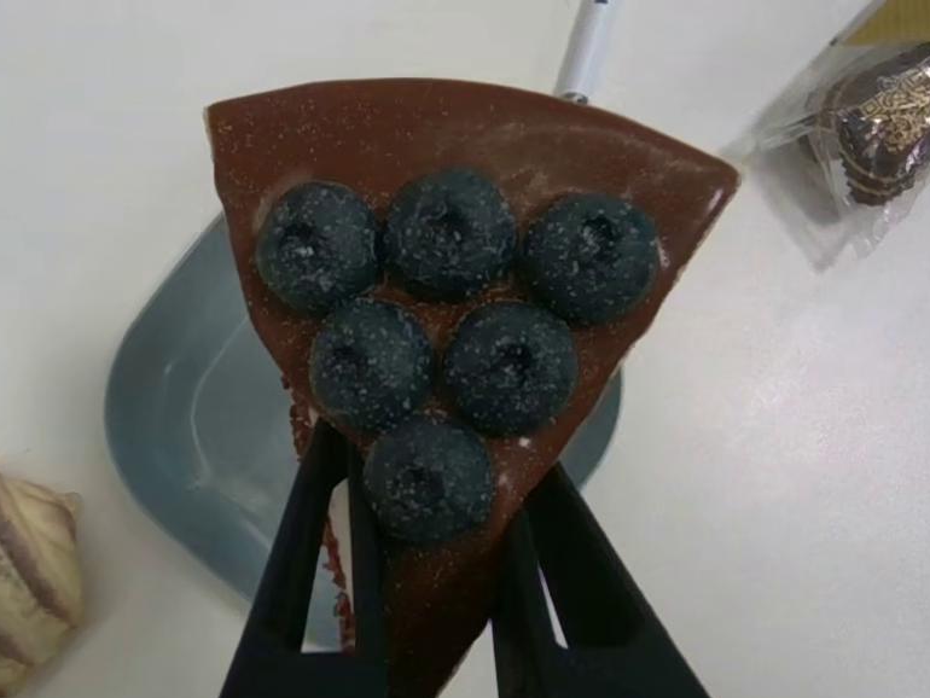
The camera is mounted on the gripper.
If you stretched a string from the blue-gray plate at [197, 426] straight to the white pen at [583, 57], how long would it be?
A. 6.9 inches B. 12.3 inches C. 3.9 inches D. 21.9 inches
A.
